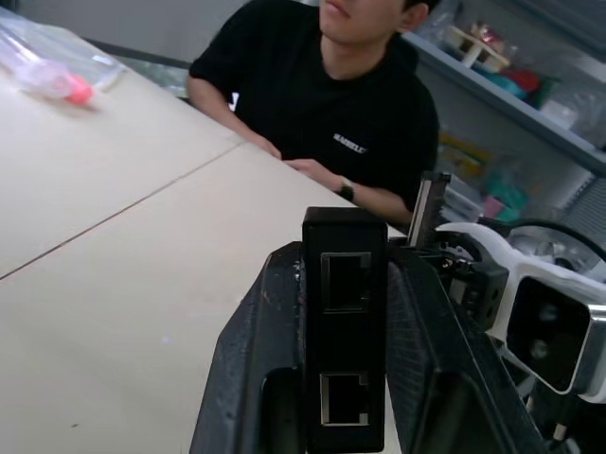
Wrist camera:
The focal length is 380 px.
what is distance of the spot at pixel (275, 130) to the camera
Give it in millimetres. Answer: 823 millimetres
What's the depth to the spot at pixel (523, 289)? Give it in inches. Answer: 6.7 inches
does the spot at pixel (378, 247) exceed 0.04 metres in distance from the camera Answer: yes
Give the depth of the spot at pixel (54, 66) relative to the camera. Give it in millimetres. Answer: 390 millimetres
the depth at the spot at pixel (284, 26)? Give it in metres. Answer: 0.805 metres
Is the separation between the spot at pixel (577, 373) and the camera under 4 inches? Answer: no
